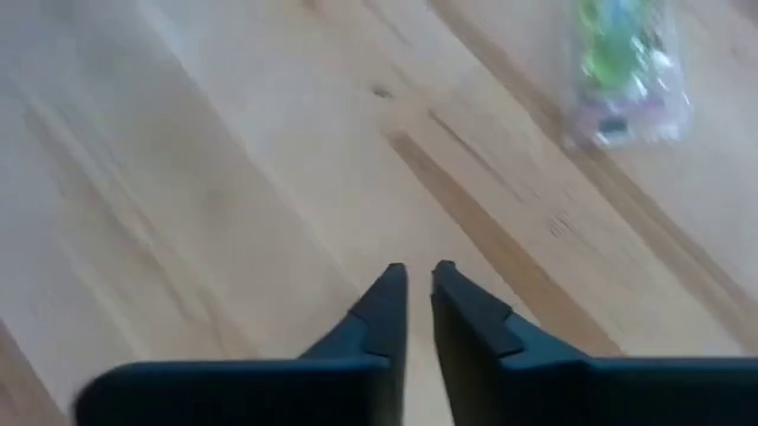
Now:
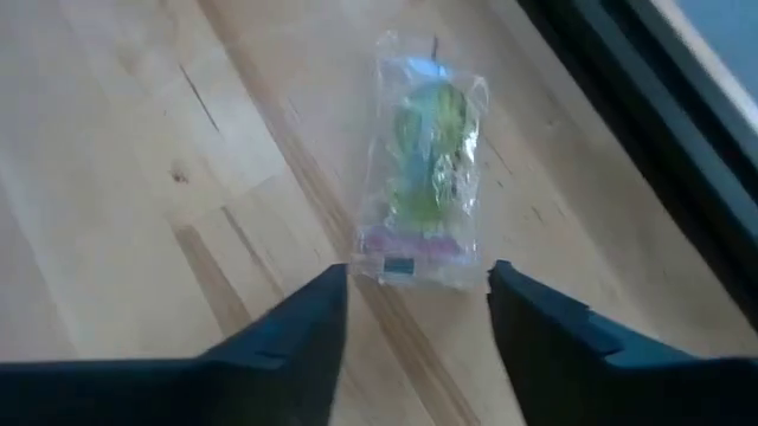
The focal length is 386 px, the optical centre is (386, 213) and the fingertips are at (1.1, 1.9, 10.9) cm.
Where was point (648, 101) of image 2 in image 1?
out of view
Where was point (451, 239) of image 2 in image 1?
[656, 96]
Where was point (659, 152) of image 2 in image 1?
out of view
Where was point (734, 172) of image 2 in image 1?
out of view
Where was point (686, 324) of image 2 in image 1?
out of view
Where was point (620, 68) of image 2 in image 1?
out of view
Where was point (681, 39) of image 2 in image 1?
out of view
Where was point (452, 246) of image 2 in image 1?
[659, 101]
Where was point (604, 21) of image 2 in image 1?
out of view
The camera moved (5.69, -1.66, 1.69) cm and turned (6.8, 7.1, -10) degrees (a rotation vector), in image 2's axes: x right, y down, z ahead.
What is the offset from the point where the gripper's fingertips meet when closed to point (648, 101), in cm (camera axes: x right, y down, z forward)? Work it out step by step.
Same point in image 1: out of view, so can't triangulate
Depth ≈ 11.3 cm
Right of the camera = (x - centre x) · depth / focal length = (648 - 386) · 11.3 / 386 = 7.7 cm
Down from the camera = (y - centre y) · depth / focal length = (101 - 213) · 11.3 / 386 = -3.3 cm
Offset = (right, down, depth) - fingertips = (7.7, -3.3, 11.3) - (1.1, 1.9, 10.9) = (6.6, -5.2, 0.4) cm
Is that point where the fingertips would close? no
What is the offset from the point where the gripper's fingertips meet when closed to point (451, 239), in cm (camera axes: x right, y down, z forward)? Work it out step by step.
Same point in image 1: (656, 96)
Lens distortion: small
Without the rotation = (656, 96) rotated by (-6.8, -7.1, 10) degrees = (596, 191)
Disparity in x = 596 - 451 = 145 px
Pixels from centre = 596 - 386 = 210 px
Depth = (focal length · move right - pixels from centre · move ahead) / disparity = (386 · 5.69 - 210 · 1.69) / 145 = (2196.34 - 354.9) / 145 = 1841.44 / 145 = 12.7 cm
Right of the camera = (x - centre x) · depth / focal length = (451 - 386) · 12.7 / 386 = 2.1 cm
Down from the camera = (y - centre y) · depth / focal length = (239 - 213) · 12.7 / 386 = 0.9 cm
Offset = (right, down, depth) - fingertips = (2.1, 0.9, 12.7) - (1.1, 1.9, 10.9) = (1.0, -1.0, 1.8) cm
Is that point where the fingertips would close? no
